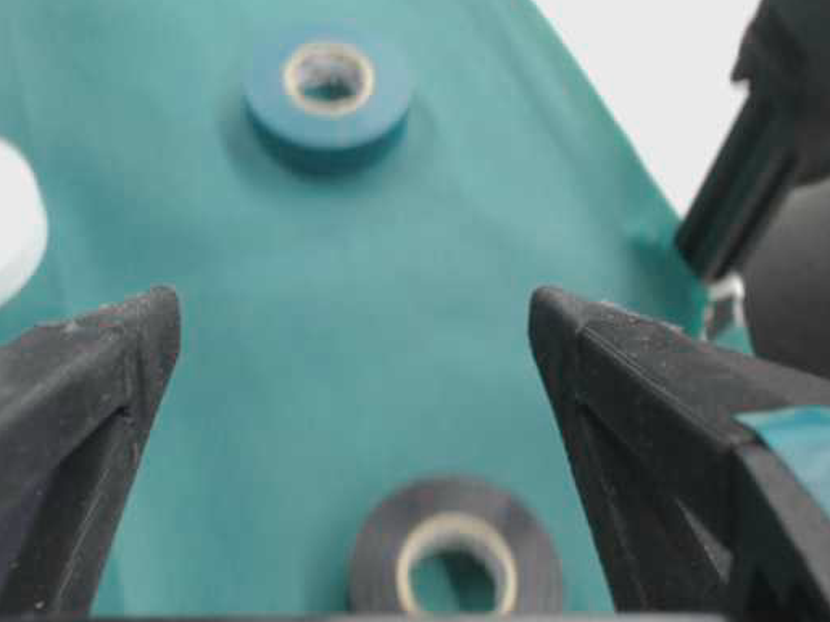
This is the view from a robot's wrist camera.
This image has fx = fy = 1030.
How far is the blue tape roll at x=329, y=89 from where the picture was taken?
~447 mm
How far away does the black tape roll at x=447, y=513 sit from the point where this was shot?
~329 mm
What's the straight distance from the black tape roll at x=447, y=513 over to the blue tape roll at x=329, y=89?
~200 mm
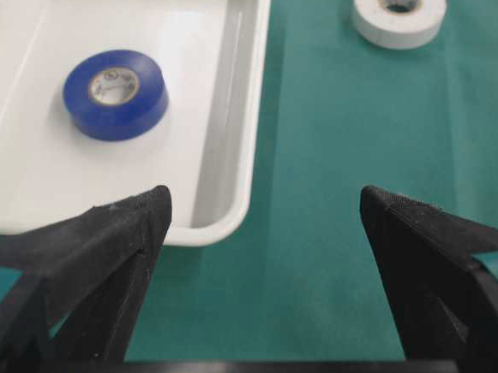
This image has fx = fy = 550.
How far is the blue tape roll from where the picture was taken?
~420 mm
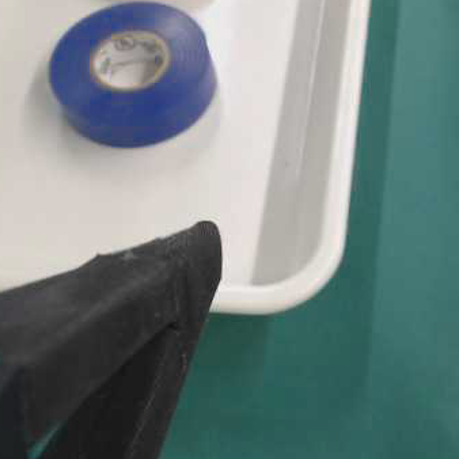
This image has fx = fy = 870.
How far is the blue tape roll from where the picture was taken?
~418 mm
